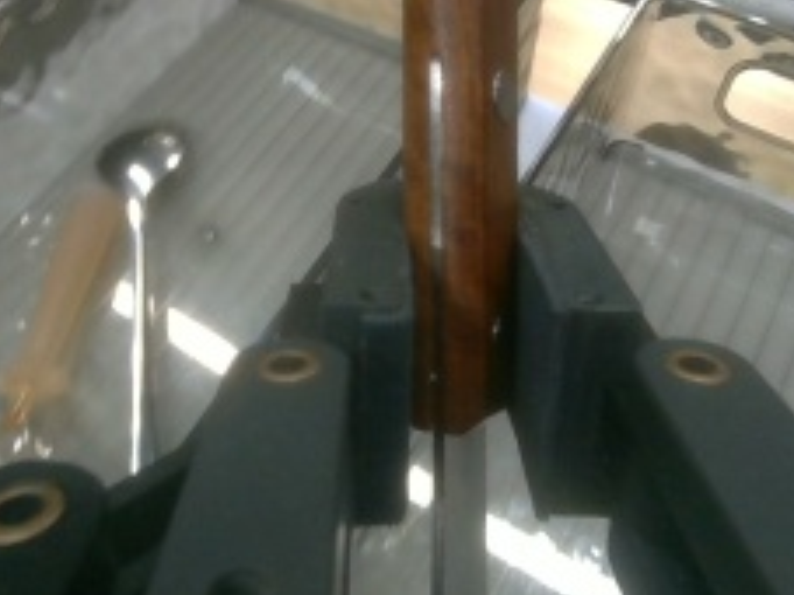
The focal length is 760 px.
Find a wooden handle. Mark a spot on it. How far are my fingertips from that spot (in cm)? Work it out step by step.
Where the fingertips would meet: at (444, 238), depth ≈ 11.2 cm
Wooden handle: at (33, 379), depth ≈ 24.2 cm
Ahead = object depth - fingertip depth = 24.2 - 11.2 = 13.0 cm
Right of the fingertips ≈ -12.1 cm
Down from the fingertips ≈ 5.3 cm
Total distance = sqrt(ahead^2 + right^2 + down^2) = sqrt(13.0^2 + (-12.1)^2 + 5.3^2) = 18.5 cm
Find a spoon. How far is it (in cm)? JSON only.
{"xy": [141, 159], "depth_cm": 29.4}
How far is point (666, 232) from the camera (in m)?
0.285
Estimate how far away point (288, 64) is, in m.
0.344
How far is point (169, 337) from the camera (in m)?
0.267
